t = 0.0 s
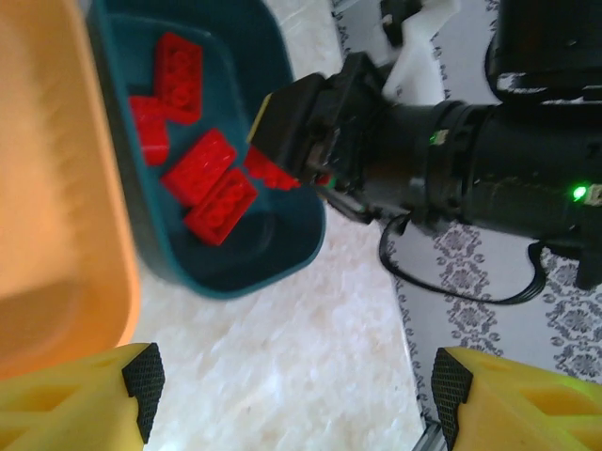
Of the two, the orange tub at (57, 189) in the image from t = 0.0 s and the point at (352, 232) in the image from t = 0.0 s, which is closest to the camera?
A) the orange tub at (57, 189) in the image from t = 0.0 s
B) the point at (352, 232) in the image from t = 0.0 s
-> A
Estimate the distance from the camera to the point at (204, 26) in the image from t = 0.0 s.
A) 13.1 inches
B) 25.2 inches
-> A
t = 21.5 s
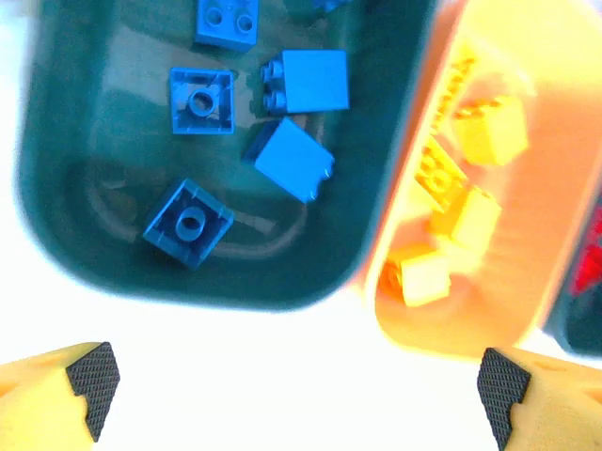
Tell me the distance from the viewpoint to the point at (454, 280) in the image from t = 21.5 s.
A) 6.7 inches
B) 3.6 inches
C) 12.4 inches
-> C
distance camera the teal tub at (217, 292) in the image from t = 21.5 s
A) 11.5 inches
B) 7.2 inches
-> B
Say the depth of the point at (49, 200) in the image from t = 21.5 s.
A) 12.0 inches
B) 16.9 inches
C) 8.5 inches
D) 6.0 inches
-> D
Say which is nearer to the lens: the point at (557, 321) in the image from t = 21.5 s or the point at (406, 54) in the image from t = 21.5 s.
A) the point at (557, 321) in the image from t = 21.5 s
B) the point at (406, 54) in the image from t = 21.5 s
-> B
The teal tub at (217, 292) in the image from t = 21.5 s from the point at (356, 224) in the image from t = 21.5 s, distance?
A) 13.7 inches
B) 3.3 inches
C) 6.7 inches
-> B
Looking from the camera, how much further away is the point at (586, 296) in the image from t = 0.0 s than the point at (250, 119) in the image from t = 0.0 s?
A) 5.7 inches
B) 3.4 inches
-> B
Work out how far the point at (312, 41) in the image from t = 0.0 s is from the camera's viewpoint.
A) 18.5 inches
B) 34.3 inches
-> A
